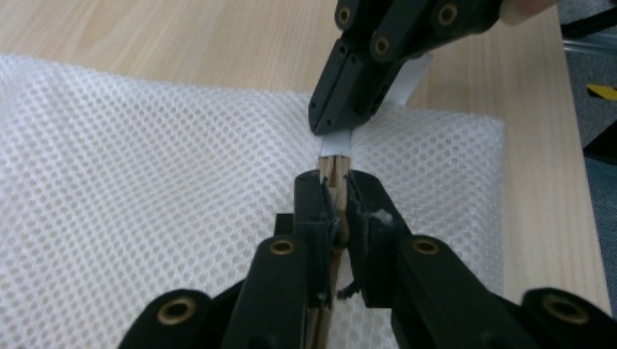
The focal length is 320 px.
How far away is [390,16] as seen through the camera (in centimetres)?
9.5

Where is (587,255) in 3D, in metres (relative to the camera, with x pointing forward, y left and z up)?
(0.126, -0.112, -0.032)

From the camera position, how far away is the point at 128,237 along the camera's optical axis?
0.411 feet

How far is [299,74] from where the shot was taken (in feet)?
0.54

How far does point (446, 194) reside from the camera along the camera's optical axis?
0.12 metres

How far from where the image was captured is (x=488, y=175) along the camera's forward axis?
0.13 metres

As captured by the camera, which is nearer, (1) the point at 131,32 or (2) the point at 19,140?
(2) the point at 19,140

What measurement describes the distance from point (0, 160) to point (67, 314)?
0.08 m

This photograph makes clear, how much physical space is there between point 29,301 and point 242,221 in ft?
0.27

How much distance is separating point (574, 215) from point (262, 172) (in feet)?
0.44

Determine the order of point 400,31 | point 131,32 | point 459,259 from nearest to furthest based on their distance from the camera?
1. point 459,259
2. point 400,31
3. point 131,32

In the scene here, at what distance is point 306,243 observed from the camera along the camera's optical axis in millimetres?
69

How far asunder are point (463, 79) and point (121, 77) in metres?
0.17

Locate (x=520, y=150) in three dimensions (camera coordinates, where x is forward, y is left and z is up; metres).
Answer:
(0.144, -0.097, 0.011)

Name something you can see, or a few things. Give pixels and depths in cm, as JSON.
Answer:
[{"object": "zipper", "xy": [333, 167], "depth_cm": 13.3}]

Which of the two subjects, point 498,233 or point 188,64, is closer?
point 498,233

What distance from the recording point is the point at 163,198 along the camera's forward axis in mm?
132

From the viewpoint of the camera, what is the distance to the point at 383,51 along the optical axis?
0.10 meters
